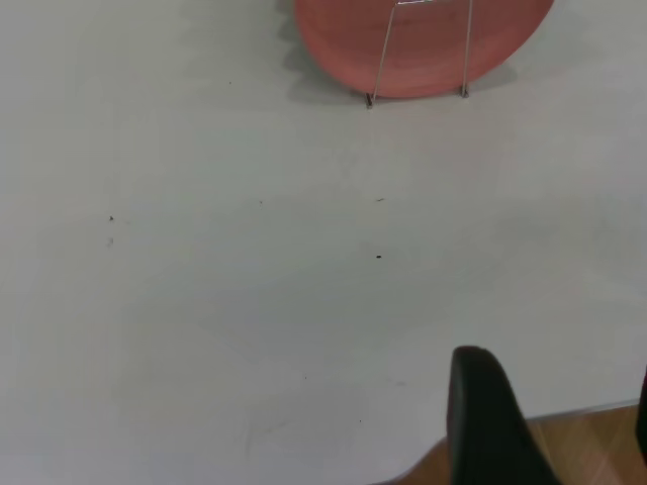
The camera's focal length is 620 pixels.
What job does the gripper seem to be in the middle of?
It isn't holding anything visible, so the task is unclear, though it may involve the plate with the wires.
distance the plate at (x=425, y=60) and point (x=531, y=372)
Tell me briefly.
Around 10.3 in, point to point.
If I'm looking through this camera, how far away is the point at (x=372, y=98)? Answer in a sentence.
Its depth is about 21.1 in.
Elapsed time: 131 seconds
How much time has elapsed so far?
131 seconds have elapsed.
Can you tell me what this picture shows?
A reddish-pink plate-like object with thin metal wires across it is at the top of a scuffed, pale tabletop, with dark gripper fingers at the lower right and a brown wooden surface beyond the table's edge.
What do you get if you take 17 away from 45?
28
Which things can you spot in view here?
A reddish-pink round plate, thin metal wires, a pale tabletop, dark gripper fingers and a brown wood-like surface.
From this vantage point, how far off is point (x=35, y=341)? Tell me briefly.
About 17.8 in from the camera.
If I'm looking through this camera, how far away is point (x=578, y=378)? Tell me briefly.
Looks like 17.0 in.
